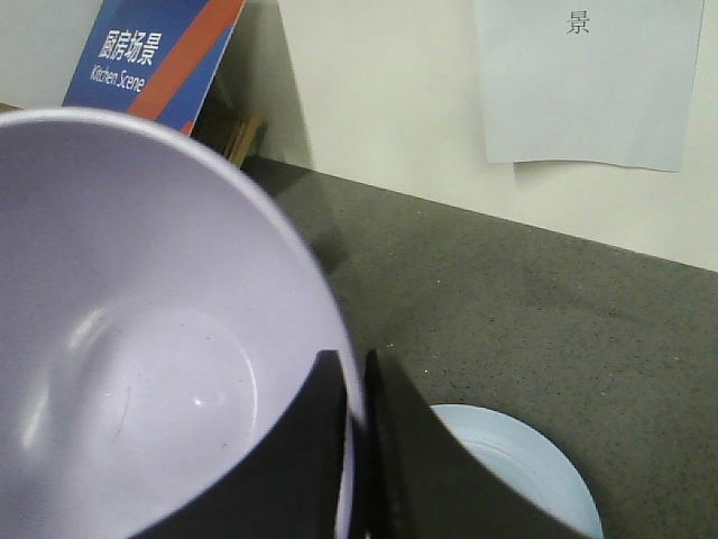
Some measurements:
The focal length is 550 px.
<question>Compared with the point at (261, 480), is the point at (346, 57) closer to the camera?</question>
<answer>No</answer>
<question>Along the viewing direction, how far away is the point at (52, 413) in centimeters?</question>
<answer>About 15.6 cm</answer>
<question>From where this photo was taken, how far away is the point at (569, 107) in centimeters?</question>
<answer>About 60.2 cm</answer>
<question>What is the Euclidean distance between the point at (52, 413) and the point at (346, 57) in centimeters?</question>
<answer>About 72.2 cm</answer>
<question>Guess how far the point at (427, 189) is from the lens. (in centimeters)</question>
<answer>About 84.4 cm</answer>
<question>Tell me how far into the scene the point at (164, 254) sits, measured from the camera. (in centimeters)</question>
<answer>About 15.4 cm</answer>
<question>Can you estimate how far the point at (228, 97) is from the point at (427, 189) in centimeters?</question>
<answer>About 45.7 cm</answer>
